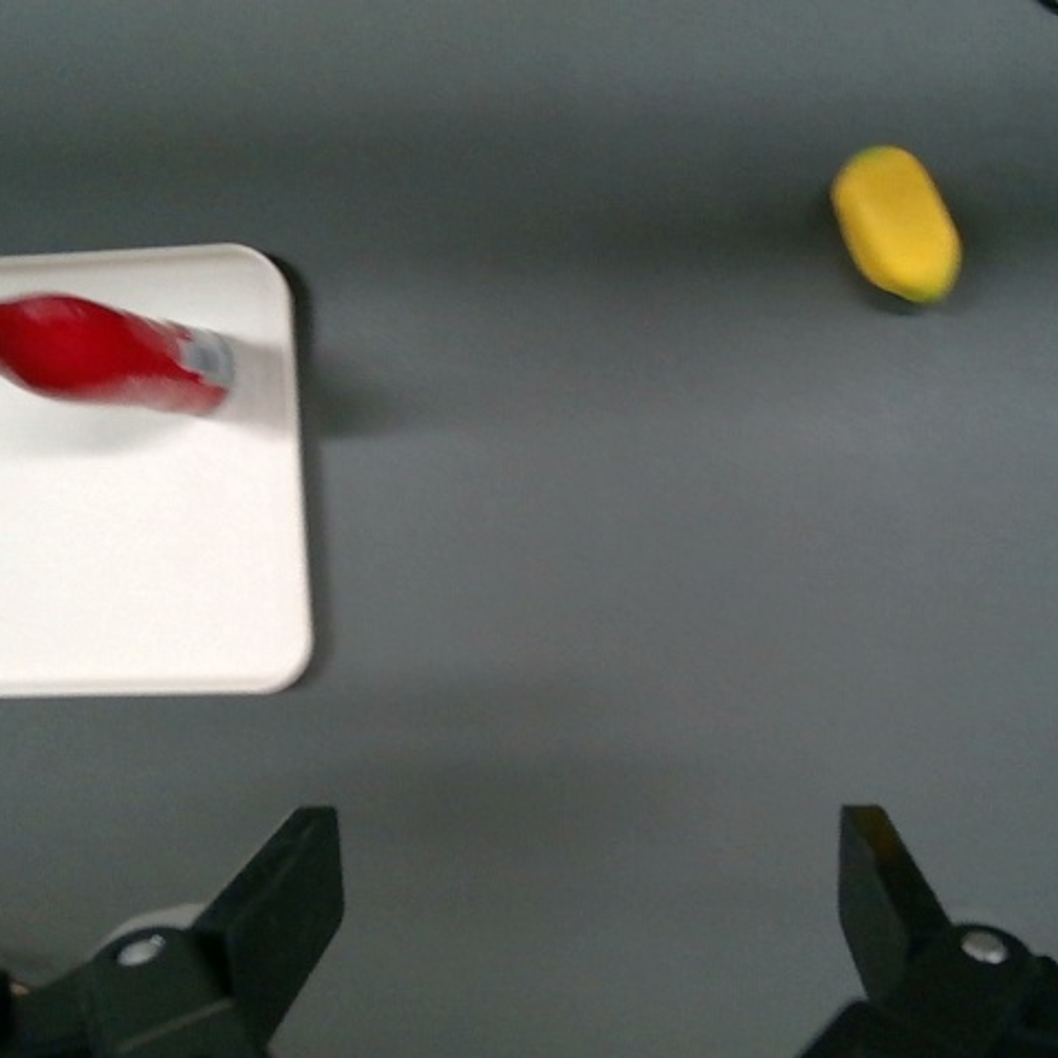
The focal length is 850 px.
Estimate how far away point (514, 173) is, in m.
0.495
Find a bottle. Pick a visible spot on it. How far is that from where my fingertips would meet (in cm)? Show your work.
Where the fingertips would meet: at (580, 822), depth ≈ 15.5 cm
Bottle: at (67, 347), depth ≈ 38.9 cm
Forward = object depth - fingertip depth = 38.9 - 15.5 = 23.4 cm
Right of the fingertips ≈ -25.2 cm
Down from the fingertips ≈ -13.8 cm
Distance = √(forward² + right² + down²) = √(23.4² + (-25.2)² + (-13.8)²) = 37.1 cm
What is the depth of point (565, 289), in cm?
49.8
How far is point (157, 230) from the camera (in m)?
0.507
